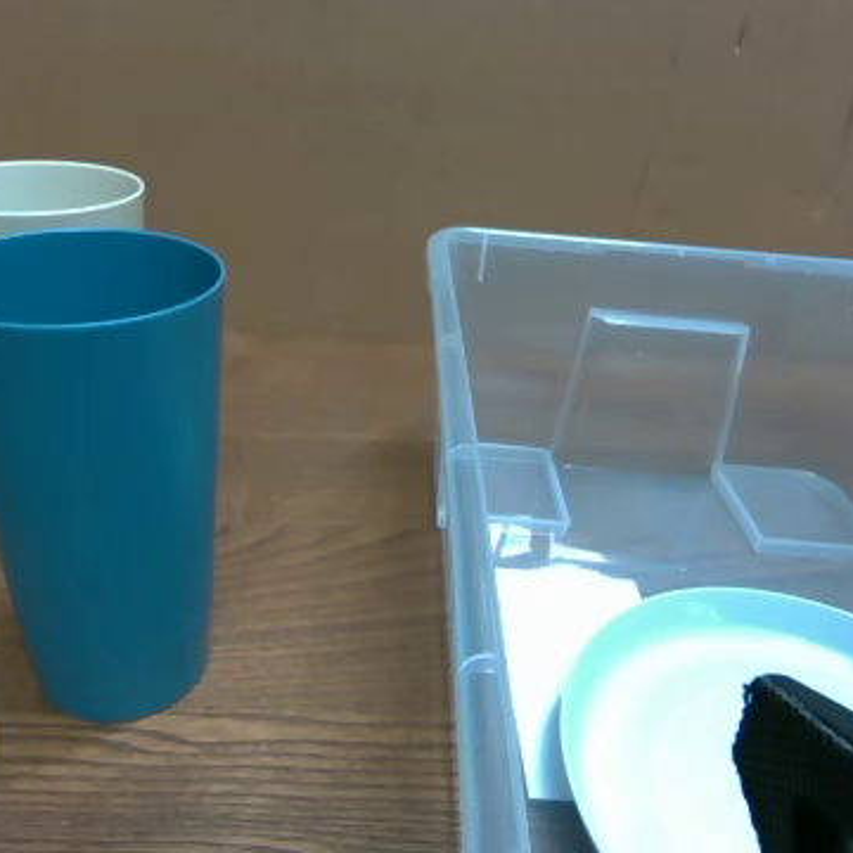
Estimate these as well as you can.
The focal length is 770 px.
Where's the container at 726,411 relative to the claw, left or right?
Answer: Right, no doubt.
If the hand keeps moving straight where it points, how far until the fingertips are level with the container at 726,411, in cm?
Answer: About 34.6 cm.
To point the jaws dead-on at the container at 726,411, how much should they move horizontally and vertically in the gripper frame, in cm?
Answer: It's 21.4 cm to the right and 12.0 cm down in the gripper's frame.
